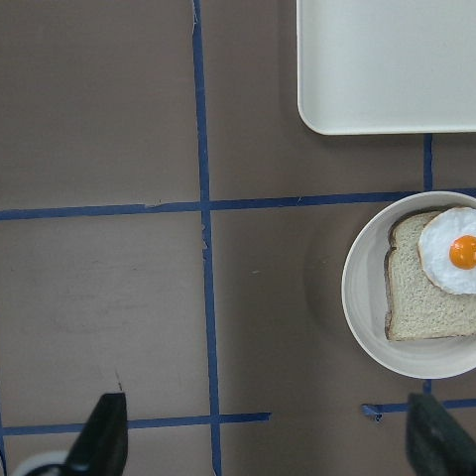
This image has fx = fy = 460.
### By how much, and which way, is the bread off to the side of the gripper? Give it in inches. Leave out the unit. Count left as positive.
-7.5

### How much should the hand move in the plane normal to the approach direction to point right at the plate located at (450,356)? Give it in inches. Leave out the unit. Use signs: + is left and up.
[-9.0, -4.2]

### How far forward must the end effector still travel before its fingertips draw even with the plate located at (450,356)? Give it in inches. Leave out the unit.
13.1

